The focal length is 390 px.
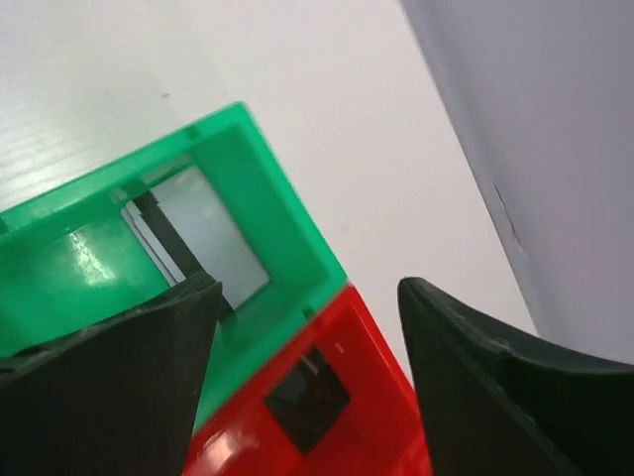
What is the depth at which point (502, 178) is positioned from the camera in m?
0.467

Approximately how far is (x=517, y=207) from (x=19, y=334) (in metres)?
0.494

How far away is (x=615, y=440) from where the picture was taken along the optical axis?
0.048 metres

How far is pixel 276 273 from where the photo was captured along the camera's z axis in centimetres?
27.3

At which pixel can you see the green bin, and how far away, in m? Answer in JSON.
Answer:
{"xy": [288, 229], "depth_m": 0.230}

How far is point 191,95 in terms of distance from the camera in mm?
272

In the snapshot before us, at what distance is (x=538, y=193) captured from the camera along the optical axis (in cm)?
45.1

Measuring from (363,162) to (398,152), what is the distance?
0.161ft

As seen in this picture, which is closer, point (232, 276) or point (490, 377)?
point (490, 377)

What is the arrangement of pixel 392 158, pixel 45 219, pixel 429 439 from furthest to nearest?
pixel 392 158, pixel 45 219, pixel 429 439

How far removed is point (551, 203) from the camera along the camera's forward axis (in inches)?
17.50

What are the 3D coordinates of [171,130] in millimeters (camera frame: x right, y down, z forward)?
(-96, -71, 262)

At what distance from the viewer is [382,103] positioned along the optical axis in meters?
0.376

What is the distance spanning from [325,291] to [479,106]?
344 mm

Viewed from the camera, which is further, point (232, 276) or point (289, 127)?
point (289, 127)

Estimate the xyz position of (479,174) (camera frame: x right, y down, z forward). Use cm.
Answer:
(19.2, -7.1, 44.9)

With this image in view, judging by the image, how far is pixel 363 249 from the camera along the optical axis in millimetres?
340

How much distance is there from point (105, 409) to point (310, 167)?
26.8cm
